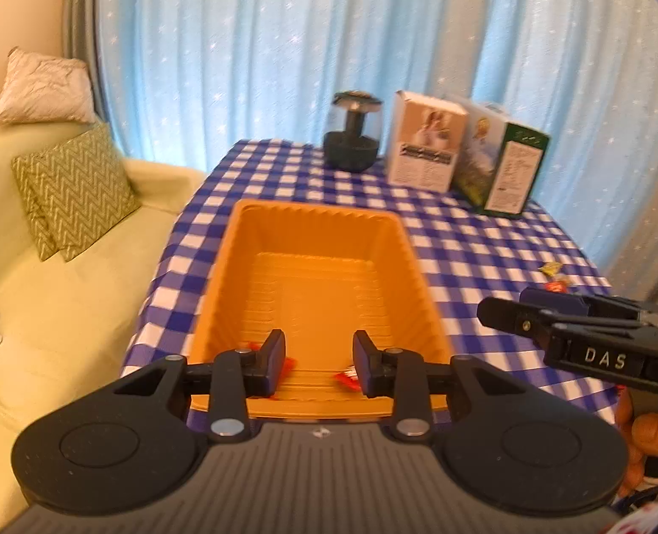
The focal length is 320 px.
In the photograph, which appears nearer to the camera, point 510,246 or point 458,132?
point 510,246

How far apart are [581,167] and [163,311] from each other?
3.751ft

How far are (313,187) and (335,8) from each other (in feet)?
1.862

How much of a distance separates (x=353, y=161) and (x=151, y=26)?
3.048 feet

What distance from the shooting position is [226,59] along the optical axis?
80.0cm

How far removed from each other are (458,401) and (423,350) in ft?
0.691

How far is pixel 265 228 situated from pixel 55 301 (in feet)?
2.485

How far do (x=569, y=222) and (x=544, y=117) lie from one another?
389mm

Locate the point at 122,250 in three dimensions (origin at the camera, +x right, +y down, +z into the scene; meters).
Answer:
(-0.654, -0.050, 0.852)

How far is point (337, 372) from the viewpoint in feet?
0.979

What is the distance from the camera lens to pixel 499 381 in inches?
3.08

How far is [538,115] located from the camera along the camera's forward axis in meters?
0.678

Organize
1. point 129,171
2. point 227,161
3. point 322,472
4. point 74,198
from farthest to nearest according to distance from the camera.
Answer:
point 129,171 > point 74,198 > point 227,161 > point 322,472

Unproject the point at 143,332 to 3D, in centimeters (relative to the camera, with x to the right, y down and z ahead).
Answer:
(-19.5, 7.1, 28.8)

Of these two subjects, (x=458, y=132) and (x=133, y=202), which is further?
(x=133, y=202)

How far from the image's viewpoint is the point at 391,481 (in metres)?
0.046

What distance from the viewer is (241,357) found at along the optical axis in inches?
3.82

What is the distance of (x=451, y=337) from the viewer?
35.0 cm

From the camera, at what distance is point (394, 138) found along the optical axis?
0.607 m

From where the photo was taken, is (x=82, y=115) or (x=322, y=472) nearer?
(x=322, y=472)

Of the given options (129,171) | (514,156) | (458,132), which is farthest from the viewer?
(129,171)

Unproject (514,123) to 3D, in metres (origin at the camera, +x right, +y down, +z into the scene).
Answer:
(0.341, -0.259, 0.463)

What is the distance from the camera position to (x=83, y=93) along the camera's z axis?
774mm
